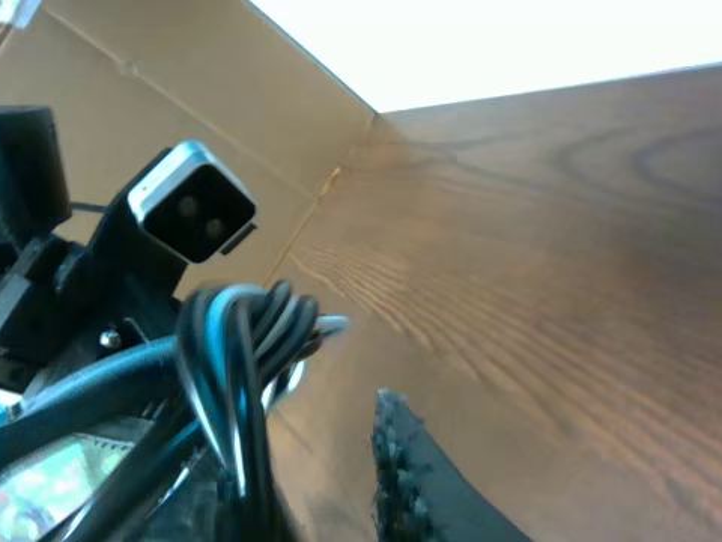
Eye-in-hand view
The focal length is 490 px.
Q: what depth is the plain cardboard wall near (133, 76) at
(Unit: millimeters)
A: about 789 millimeters
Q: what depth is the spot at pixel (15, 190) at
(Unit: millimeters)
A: about 213 millimeters
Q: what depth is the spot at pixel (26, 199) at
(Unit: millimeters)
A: about 217 millimeters
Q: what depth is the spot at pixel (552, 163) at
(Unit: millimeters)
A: about 554 millimeters
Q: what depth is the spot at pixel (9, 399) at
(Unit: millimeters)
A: about 179 millimeters
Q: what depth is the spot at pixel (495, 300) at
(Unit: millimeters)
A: about 512 millimeters
